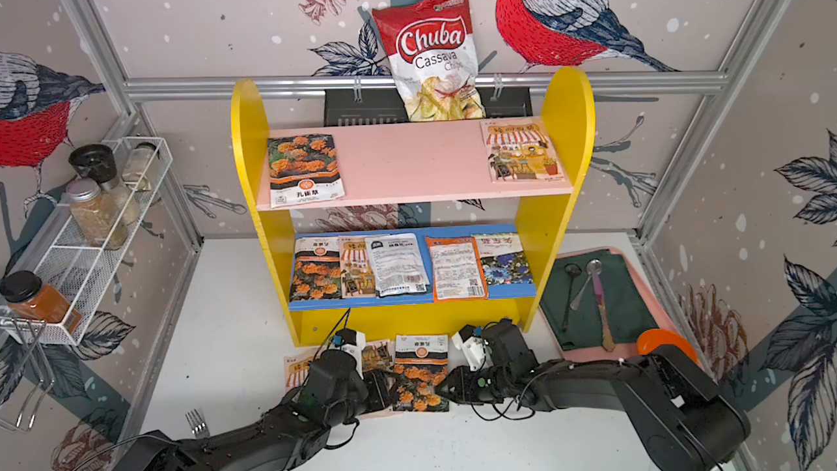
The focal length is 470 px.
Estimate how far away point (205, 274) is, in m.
1.19
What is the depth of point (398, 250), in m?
1.00
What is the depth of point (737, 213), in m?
0.94
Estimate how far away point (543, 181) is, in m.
0.74
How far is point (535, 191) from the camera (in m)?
0.73
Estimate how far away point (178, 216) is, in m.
1.20
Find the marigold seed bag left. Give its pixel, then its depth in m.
(304, 168), 0.772 m
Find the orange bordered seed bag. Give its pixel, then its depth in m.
(455, 264), 0.981 m
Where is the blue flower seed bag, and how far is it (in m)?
(507, 275), 0.951 m
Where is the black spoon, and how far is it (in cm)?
(573, 270), 114.2 cm
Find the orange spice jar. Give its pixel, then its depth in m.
(25, 295), 0.595 m
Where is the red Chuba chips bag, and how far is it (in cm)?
(431, 44), 83.4 cm
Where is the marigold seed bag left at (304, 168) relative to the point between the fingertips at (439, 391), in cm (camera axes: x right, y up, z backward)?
-23.5, 40.6, 16.9
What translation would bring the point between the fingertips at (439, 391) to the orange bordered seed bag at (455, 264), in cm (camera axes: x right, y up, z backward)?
3.7, 25.4, -4.0
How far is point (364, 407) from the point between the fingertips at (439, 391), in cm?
21.5
